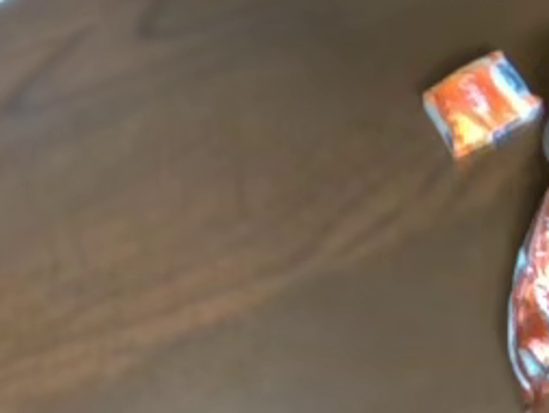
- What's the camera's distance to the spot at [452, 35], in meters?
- 0.571 meters
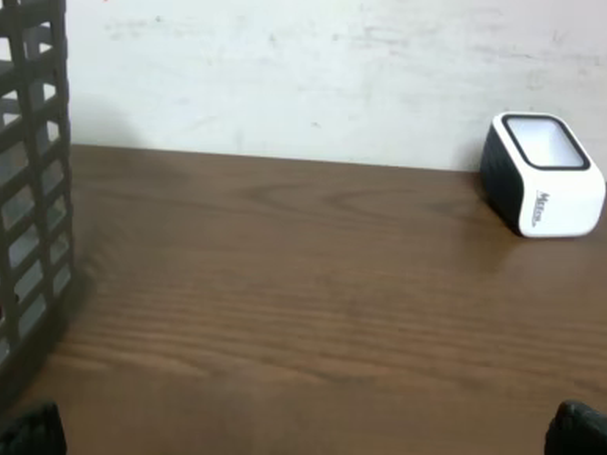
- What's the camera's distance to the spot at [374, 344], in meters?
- 0.352 meters
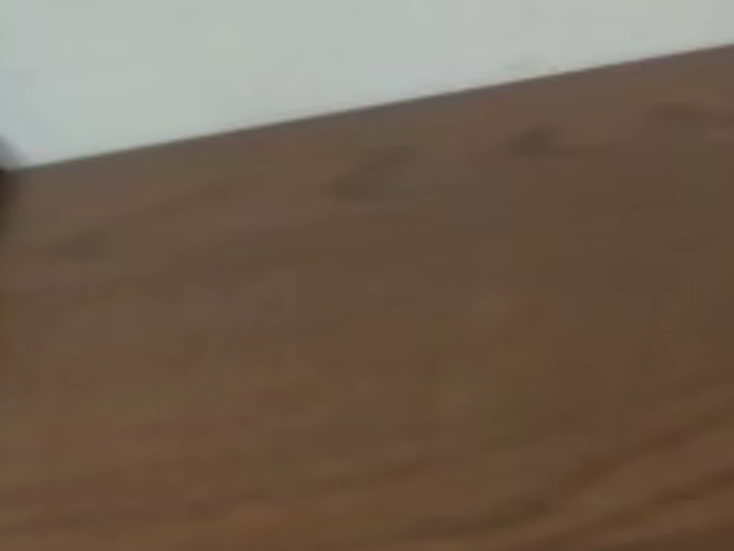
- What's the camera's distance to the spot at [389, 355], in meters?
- 0.413 meters
